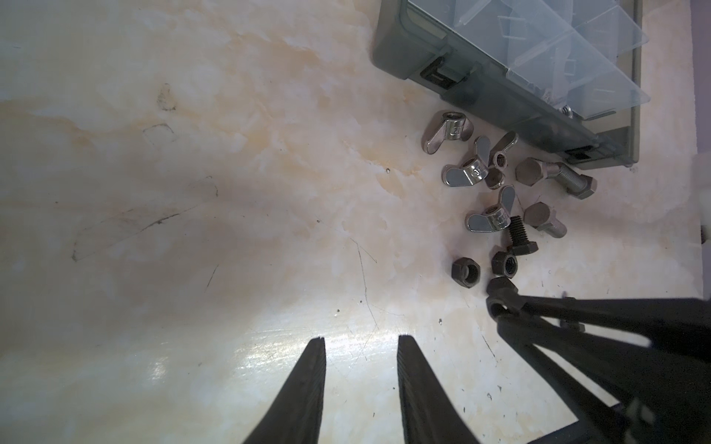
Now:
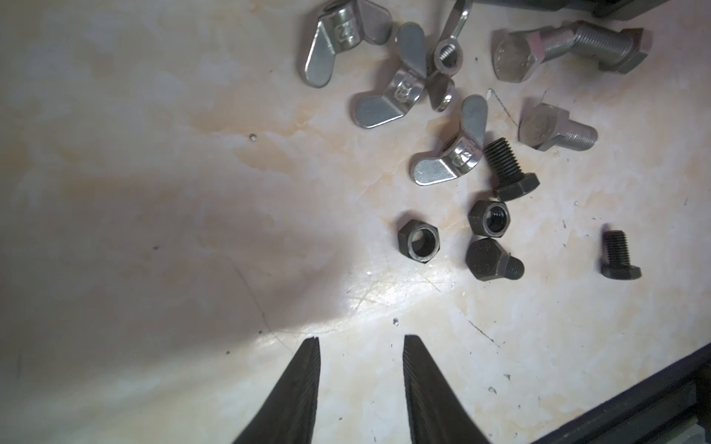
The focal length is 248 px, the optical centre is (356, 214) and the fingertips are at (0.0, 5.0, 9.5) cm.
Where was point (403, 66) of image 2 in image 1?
[478, 157]
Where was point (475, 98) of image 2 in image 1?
[509, 187]
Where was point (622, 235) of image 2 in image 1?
[574, 300]
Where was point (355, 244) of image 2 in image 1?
[427, 257]
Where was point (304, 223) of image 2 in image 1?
[403, 233]
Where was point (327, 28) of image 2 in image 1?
[447, 126]
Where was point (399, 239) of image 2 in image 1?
[453, 264]
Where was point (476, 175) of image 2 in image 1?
[499, 235]
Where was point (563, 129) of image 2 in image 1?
[552, 220]
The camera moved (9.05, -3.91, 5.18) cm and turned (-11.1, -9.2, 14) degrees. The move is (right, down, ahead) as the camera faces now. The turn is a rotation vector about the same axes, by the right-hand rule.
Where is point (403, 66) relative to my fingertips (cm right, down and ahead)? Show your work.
In image 1: (478, 157)
Lens distortion: small
Without the rotation = (478, 157) rotated by (11.1, 9.2, -14) degrees = (517, 55)
Disparity in x = 517 - 403 = 114 px
Pixels from centre = 517 - 356 = 161 px
Depth = (focal length × move right - pixels from centre × move ahead) / disparity = (248 × 9.05 - 161 × 5.18) / 114 = (2244.4 - 833.98) / 114 = 1410.42 / 114 = 12.4 cm
Right of the camera ≈ 2.3 cm
Down from the camera ≈ -7.0 cm
From the fingertips = (right, down, depth) - fingertips = (2.3, -7.0, 12.4) - (0.0, 5.0, 9.5) = (2.3, -12.0, 2.9) cm
Between the fingers? no
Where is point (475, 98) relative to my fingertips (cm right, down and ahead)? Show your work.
In image 1: (509, 187)
Lens distortion: small
Without the rotation = (509, 187) rotated by (11.1, 9.2, -14) degrees = (562, 81)
Disparity in x = 562 - 475 = 87 px
Pixels from centre = 562 - 356 = 206 px
Depth = (focal length × move right - pixels from centre × move ahead) / disparity = (248 × 9.05 - 206 × 5.18) / 87 = (2244.4 - 1067.08) / 87 = 1177.32 / 87 = 13.5 cm
Right of the camera ≈ 6.4 cm
Down from the camera ≈ -5.9 cm
From the fingertips = (right, down, depth) - fingertips = (6.4, -5.9, 13.5) - (0.0, 5.0, 9.5) = (6.4, -10.9, 4.0) cm
Between the fingers? no
